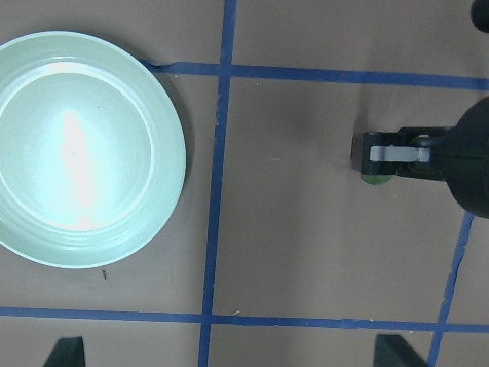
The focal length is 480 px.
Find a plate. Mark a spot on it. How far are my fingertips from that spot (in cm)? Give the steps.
Where the fingertips would meet: pixel (228, 345), depth ≈ 15.9 cm
Plate: pixel (66, 137), depth ≈ 41.2 cm
Ahead = object depth - fingertip depth = 41.2 - 15.9 = 25.3 cm
Right of the fingertips ≈ -12.1 cm
Down from the fingertips ≈ -11.7 cm
Distance = sqrt(ahead^2 + right^2 + down^2) = sqrt(25.3^2 + (-12.1)^2 + (-11.7)^2) = 30.4 cm
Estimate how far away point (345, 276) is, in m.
0.47
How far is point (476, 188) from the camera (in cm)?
25.9
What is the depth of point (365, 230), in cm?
45.3
